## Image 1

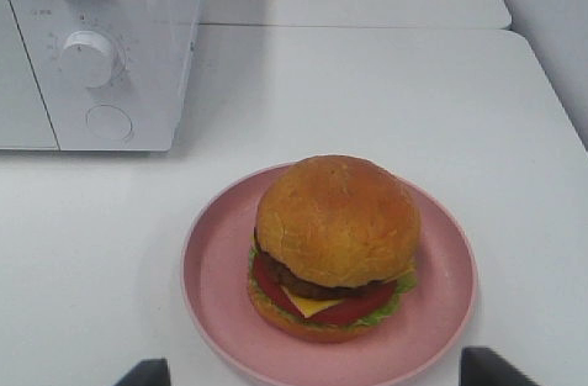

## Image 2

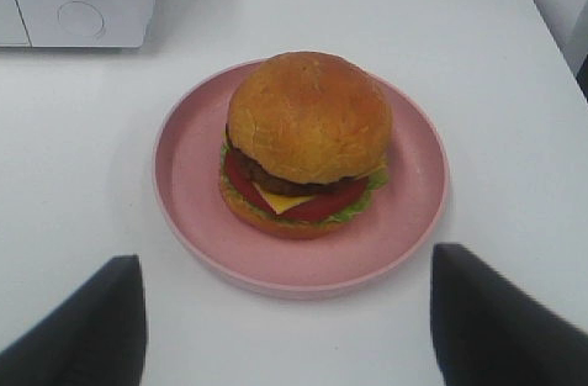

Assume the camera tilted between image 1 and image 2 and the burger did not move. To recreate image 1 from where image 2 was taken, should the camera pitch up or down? up
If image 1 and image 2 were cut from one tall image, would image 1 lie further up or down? up
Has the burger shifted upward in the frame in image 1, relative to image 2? no
